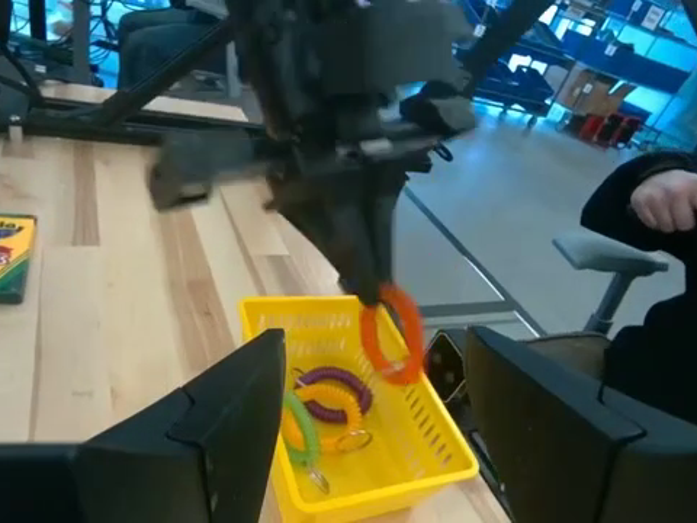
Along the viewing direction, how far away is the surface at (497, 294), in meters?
I'd estimate 2.264 m.
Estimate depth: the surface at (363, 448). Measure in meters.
Depth: 0.317 m.
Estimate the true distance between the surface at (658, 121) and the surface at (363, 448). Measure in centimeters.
Close to 603.5 cm.
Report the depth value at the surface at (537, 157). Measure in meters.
That's 4.573 m.
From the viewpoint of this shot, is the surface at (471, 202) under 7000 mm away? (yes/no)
yes
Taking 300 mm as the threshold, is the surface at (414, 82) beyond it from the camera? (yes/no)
no
